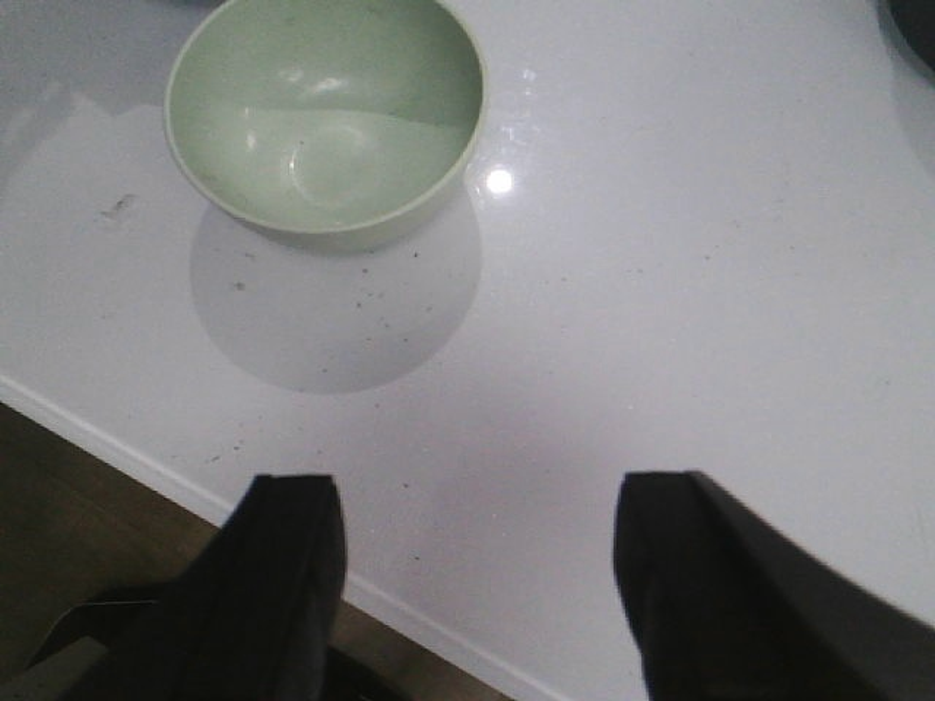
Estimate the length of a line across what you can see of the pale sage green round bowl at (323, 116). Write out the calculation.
True span ~ 12.6 cm
Opposite edges: (165, 116), (479, 116)
Span in the image = 479 - 165 = 314 px
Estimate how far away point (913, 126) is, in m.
0.360
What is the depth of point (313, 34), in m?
0.336
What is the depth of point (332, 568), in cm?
10.7
